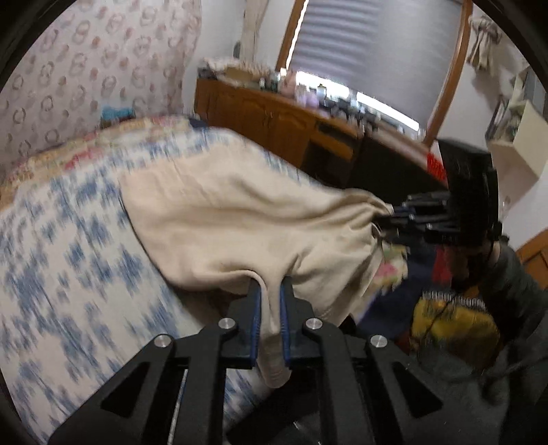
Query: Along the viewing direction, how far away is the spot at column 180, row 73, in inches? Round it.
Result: 60 inches
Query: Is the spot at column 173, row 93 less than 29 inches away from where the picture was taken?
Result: no
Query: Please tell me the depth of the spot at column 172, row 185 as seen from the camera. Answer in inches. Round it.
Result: 10 inches
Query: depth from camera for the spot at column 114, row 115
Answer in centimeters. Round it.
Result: 128 centimeters
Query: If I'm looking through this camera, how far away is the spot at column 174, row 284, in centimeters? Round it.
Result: 19 centimeters
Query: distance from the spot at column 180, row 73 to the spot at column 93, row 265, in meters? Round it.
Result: 2.20 meters
